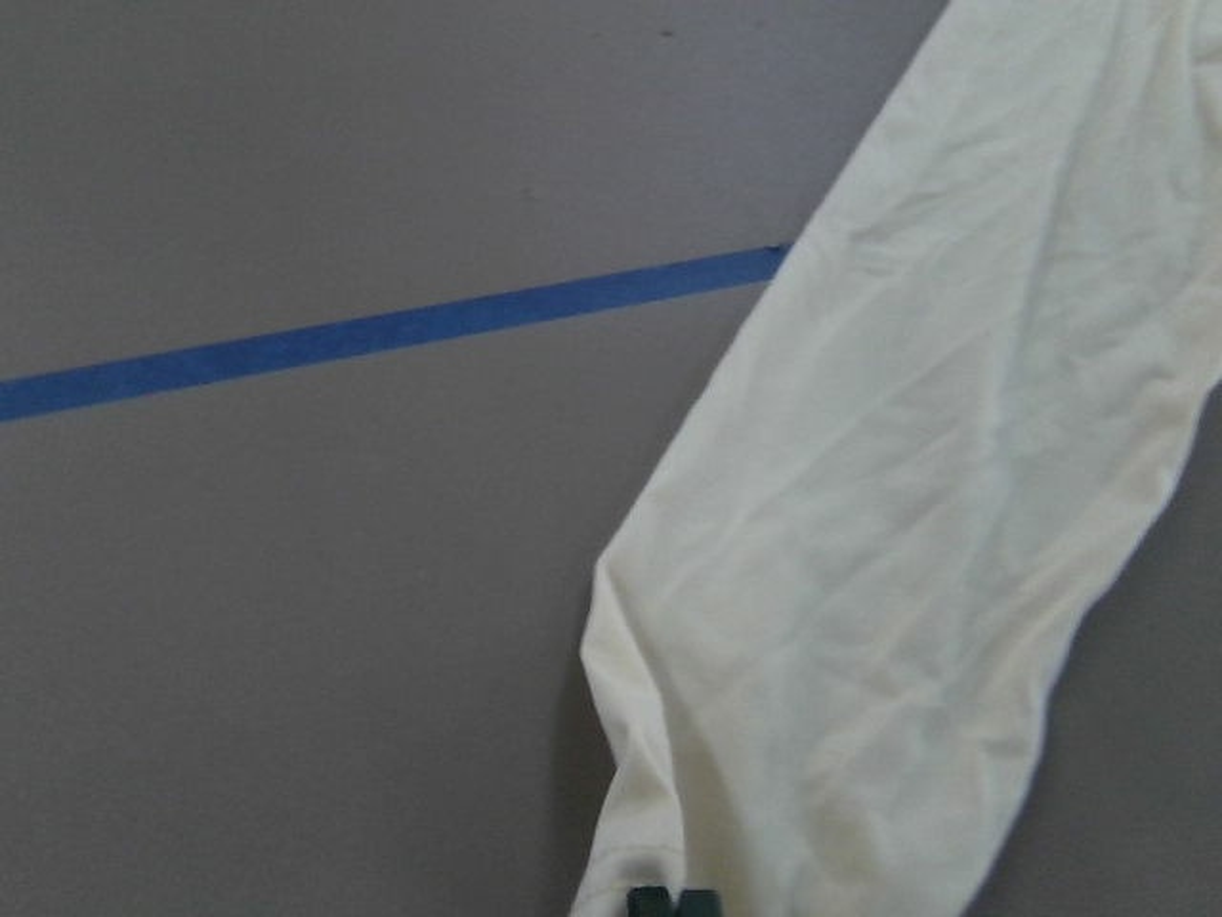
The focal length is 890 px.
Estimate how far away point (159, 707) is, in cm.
18.0
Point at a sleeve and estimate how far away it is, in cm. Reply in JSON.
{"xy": [898, 554], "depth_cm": 20.9}
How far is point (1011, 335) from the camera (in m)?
0.237
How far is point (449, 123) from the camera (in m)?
0.239
